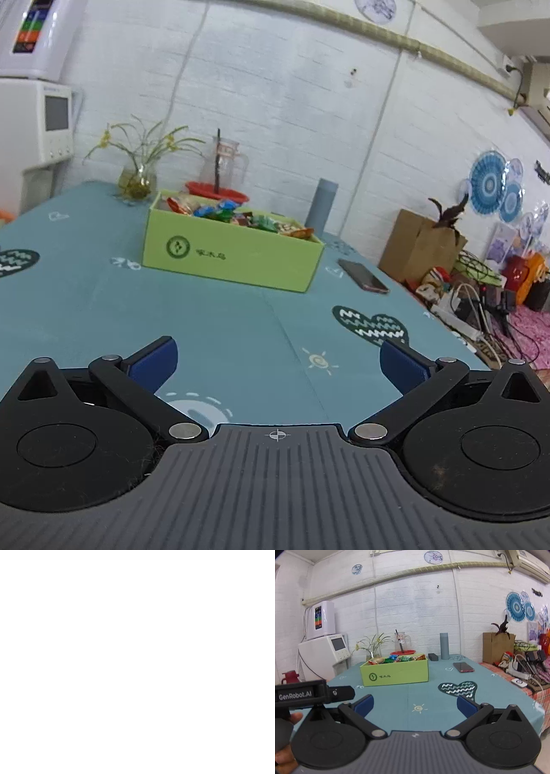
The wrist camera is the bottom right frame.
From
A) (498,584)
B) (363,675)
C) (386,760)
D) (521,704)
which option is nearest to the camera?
(386,760)

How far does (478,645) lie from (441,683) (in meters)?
0.723

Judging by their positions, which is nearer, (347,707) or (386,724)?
(347,707)

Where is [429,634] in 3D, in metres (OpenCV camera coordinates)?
(0.101, -0.237, 1.003)

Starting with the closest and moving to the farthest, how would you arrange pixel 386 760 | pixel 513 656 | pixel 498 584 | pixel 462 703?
pixel 386 760 < pixel 462 703 < pixel 513 656 < pixel 498 584

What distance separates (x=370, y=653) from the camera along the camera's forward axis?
2.978ft

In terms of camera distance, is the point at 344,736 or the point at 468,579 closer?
the point at 344,736

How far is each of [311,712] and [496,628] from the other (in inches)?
50.14

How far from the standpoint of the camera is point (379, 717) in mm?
309

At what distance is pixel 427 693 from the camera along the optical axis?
1.401 feet

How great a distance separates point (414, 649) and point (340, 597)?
853mm

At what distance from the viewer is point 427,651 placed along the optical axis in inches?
40.78

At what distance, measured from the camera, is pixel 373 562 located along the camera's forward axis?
83.0cm

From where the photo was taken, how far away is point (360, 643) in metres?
1.007

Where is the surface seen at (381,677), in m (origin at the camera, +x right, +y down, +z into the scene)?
(-0.144, 0.054, 0.509)

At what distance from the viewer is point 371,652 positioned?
90.9 cm

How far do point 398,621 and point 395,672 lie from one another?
0.606 metres

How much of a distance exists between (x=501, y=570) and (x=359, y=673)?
62.36 inches

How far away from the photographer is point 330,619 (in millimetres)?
815

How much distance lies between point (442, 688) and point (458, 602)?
806 mm

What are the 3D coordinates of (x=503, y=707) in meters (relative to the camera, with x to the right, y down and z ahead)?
(0.236, 0.117, 0.276)

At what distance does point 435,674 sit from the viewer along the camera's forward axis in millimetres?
590

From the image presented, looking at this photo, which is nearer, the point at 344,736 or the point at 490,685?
the point at 344,736
